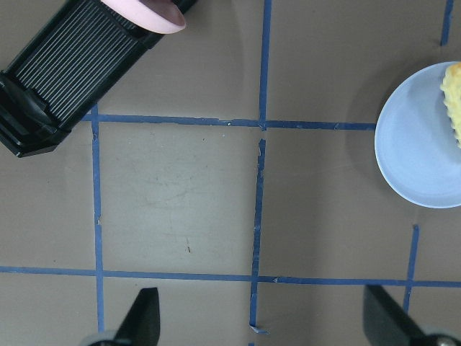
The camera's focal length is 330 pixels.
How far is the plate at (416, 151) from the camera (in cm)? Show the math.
Real size ≈ 18.0 cm
Edges: (414, 74), (420, 205)
Size in the image = √((420 - 414)² + (205 - 74)²) = 131 px
Distance from the camera = focal length · real size / size in the image = 330 · 18.0 / 131 = 45.3 cm
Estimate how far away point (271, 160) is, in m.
0.486
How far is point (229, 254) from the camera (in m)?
0.512
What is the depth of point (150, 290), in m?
0.141
